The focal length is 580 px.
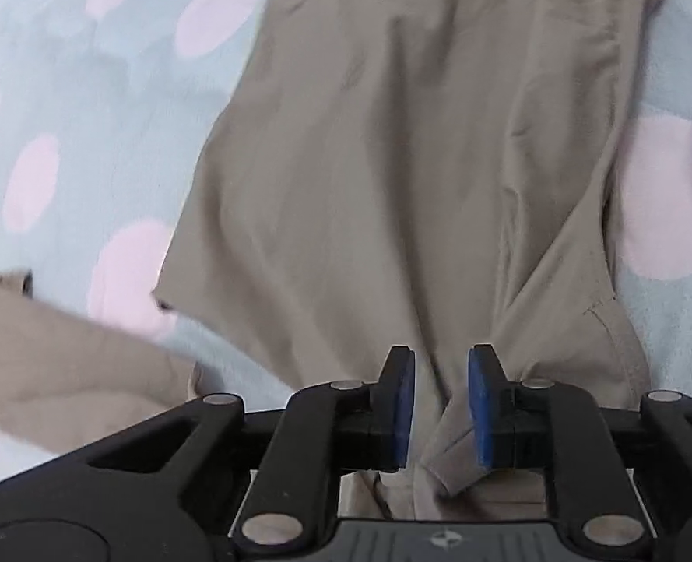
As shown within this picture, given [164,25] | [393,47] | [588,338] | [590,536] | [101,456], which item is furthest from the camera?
[164,25]

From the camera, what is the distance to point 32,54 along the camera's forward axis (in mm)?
452

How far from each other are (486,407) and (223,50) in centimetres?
29.8

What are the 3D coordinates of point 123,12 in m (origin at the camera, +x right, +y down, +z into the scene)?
(-0.186, -0.206, 0.407)

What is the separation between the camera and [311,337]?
24.0cm

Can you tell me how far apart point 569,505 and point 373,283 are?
16.8 centimetres

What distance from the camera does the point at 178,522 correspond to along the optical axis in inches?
2.52

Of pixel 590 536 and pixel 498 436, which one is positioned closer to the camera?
pixel 590 536

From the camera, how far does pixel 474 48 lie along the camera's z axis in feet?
0.830

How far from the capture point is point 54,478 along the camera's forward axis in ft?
0.229

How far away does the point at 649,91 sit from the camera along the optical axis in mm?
225

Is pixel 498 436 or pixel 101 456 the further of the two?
pixel 498 436

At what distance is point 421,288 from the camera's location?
23.1cm

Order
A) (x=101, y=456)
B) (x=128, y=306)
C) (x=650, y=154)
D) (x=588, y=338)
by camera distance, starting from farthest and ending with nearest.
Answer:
(x=128, y=306) → (x=650, y=154) → (x=588, y=338) → (x=101, y=456)

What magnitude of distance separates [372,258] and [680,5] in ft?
0.652

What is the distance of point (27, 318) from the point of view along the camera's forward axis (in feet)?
1.034

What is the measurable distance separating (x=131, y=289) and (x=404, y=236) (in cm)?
15.9

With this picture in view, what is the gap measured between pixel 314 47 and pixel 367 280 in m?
0.117

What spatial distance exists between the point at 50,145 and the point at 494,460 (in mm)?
393

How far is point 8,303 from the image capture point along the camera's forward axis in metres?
0.321

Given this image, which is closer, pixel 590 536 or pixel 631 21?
pixel 590 536

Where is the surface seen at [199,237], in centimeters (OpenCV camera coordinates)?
(-6.8, -1.9, 26.6)

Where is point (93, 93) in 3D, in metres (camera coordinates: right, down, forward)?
(-0.188, -0.130, 0.382)
